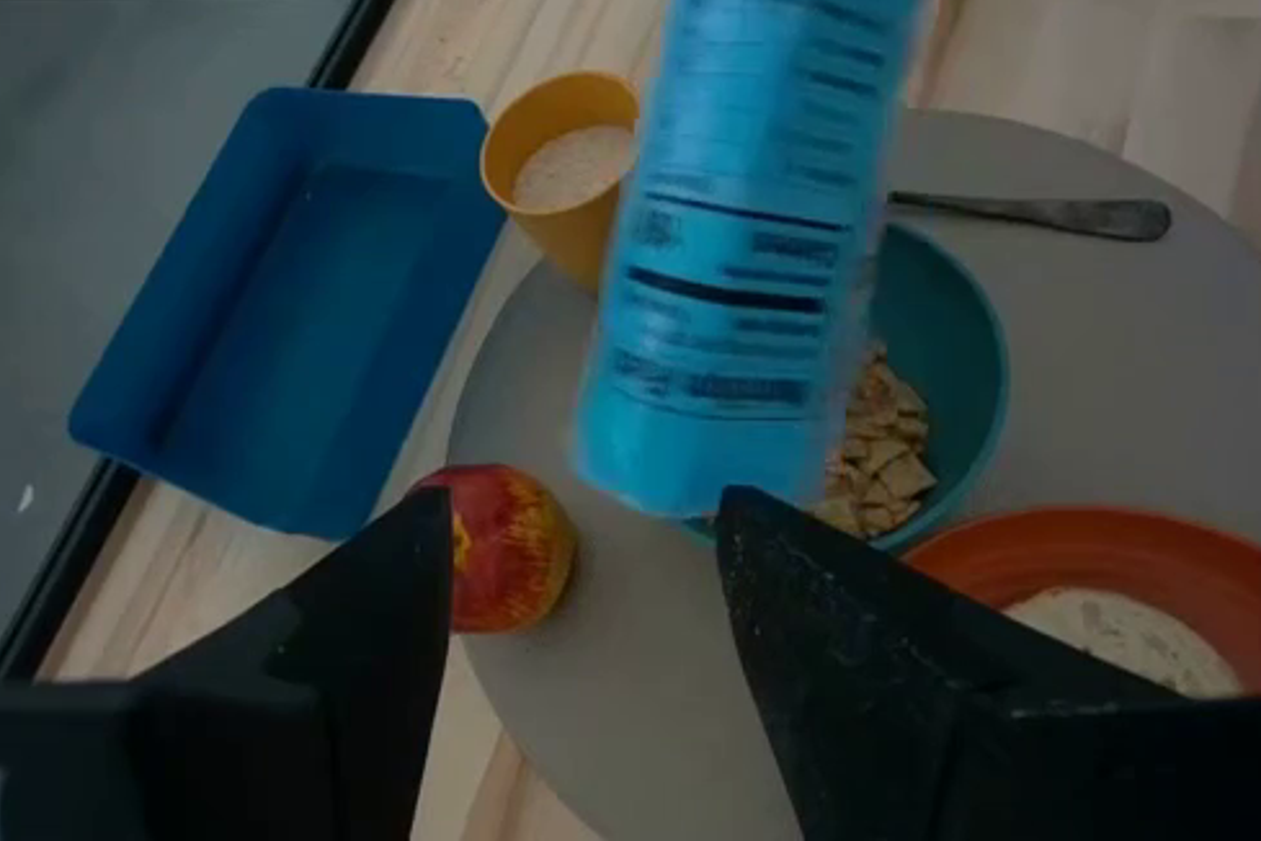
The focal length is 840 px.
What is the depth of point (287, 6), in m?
2.265
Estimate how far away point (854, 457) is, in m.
0.342
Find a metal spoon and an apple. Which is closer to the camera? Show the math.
Metal spoon: pixel (1032, 217), depth ~ 38.3 cm
Apple: pixel (504, 545), depth ~ 33.0 cm
Depths: 33.0 < 38.3
Answer: apple
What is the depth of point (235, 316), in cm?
55.8
